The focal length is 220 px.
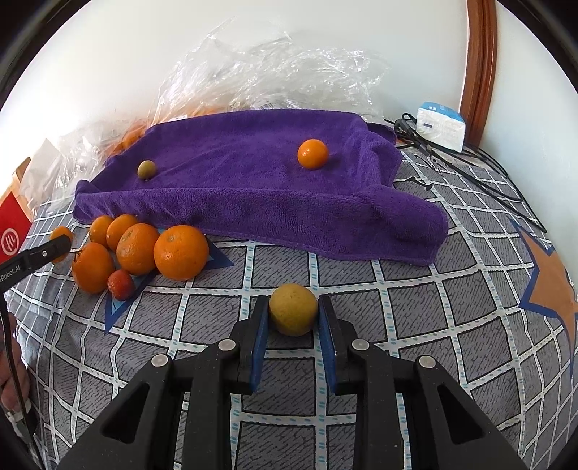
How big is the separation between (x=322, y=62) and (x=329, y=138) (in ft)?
0.53

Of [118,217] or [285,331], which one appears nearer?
[285,331]

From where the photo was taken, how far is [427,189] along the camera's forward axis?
0.19 meters

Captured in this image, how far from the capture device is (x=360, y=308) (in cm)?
12.2

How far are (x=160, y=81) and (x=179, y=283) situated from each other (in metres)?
0.48

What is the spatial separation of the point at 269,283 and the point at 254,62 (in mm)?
400

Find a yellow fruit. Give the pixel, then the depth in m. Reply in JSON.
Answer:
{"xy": [293, 313], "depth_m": 0.101}

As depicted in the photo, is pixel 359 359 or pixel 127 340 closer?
pixel 359 359

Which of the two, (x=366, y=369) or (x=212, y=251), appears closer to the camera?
(x=366, y=369)

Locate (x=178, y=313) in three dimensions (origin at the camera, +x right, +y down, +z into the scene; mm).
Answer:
(-73, 43, 124)

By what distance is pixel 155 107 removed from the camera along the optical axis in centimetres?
32.0

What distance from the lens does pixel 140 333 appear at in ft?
0.37

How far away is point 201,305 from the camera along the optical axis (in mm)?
128

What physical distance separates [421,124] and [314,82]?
0.20m

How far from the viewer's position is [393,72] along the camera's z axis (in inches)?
12.82

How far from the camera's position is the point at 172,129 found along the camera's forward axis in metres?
0.29

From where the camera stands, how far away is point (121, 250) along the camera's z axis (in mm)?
127

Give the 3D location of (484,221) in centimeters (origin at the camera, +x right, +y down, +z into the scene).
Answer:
(19.2, -2.4, 16.1)
